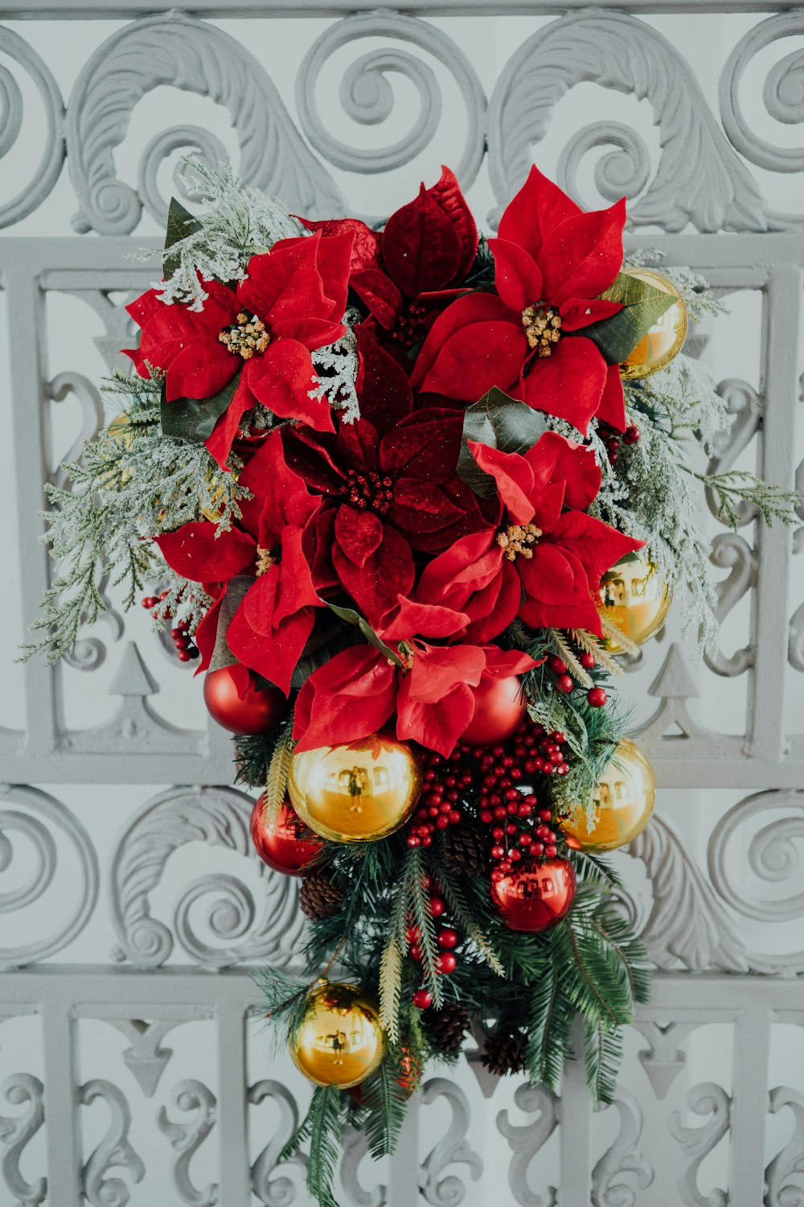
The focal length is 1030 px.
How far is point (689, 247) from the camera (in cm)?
81.3
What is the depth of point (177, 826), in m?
0.889
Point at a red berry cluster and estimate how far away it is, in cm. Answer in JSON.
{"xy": [441, 941], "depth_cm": 70.1}
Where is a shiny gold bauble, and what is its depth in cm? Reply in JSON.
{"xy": [356, 788], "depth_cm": 62.7}
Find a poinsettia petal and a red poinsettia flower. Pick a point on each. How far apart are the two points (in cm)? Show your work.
Poinsettia petal: at (420, 246), depth ≈ 63.4 cm
Red poinsettia flower: at (383, 488), depth ≈ 60.7 cm
Offset in the image plane ≈ 15.3 cm
Depth offset = 63.4 − 60.7 = 2.7 cm
Total distance = √(offset in the image plane² + depth offset²) = √(15.3² + 2.7²) = 15.5 cm
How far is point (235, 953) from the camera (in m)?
0.896
